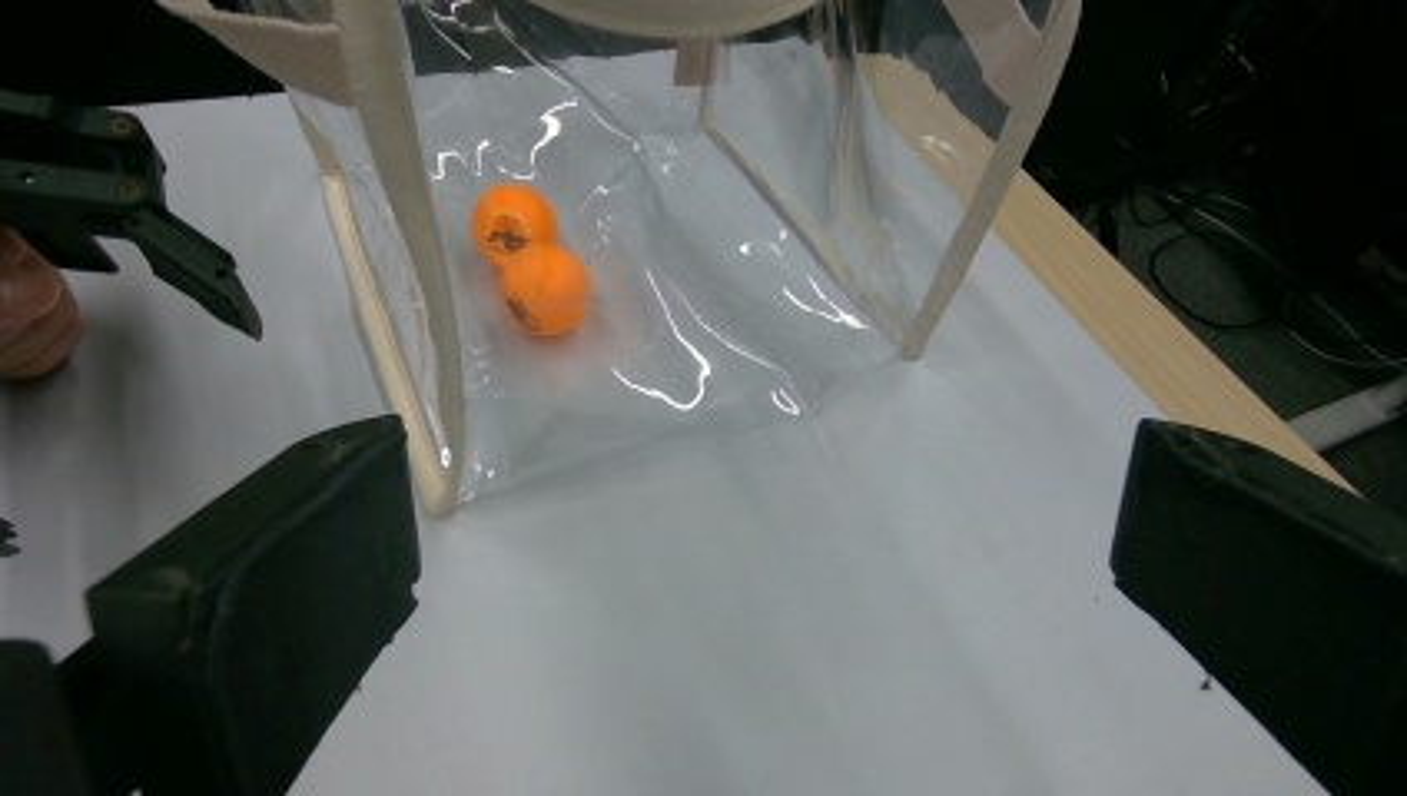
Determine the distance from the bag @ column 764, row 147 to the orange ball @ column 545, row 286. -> Just about 184mm.
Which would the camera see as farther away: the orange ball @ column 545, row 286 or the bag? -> That would be the bag.
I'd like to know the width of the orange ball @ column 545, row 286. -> Roughly 38mm.
